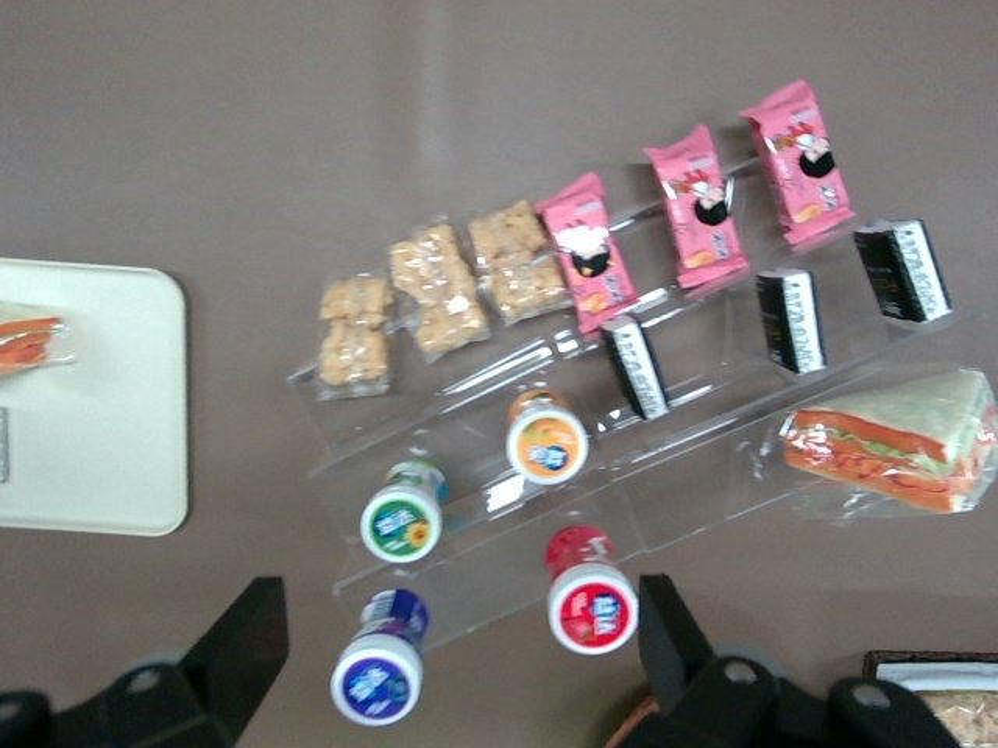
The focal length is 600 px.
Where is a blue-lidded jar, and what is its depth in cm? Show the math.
Location: (376, 681)
Endpoints: (350, 642), (421, 674)
Size in pixels = √((421 − 350)² + (674 − 642)²) = 78 px
True size ≈ 5.0 cm
Depth = focal length × true size ÷ size in pixels = 600 × 5.0 ÷ 78 = 38.5 cm
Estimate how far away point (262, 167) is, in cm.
55.6
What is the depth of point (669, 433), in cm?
59.0
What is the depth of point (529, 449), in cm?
42.2
